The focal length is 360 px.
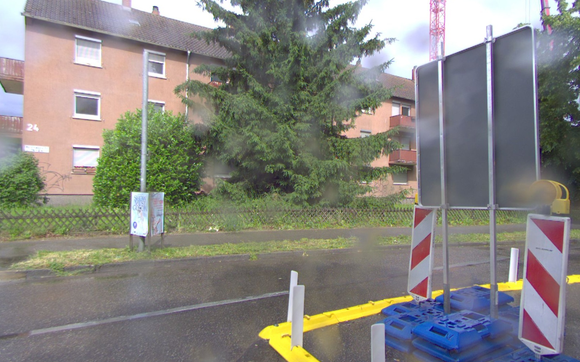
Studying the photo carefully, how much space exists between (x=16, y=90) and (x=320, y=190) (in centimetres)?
1827

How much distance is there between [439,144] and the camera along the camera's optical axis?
3820 millimetres

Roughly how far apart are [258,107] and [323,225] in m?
5.19

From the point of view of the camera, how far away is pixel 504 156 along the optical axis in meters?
3.47

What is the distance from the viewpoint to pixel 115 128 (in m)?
15.9

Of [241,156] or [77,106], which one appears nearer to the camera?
[241,156]

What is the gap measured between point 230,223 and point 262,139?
14.5 feet

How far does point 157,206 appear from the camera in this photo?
24.3ft

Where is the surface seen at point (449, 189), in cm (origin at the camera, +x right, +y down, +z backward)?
(181, 9, -413)

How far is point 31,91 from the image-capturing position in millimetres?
17398

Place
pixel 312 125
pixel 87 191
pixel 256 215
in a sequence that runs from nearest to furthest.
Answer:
pixel 256 215
pixel 312 125
pixel 87 191

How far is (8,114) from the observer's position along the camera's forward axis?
17.8m

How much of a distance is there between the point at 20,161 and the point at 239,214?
10.4 meters

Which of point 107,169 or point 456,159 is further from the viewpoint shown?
point 107,169

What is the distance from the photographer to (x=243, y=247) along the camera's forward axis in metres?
7.92

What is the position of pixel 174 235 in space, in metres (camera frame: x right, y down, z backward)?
(-3.25, 1.48, -9.97)

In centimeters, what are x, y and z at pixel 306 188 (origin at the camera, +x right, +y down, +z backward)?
(64, 29, -1394)

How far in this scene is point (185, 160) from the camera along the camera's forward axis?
51.7 feet

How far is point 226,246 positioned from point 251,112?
23.5 ft

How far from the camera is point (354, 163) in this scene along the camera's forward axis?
1835 centimetres

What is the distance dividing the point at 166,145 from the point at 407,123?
71.2ft

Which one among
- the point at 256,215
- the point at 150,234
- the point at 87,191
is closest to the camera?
the point at 150,234

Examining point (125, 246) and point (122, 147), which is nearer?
point (125, 246)
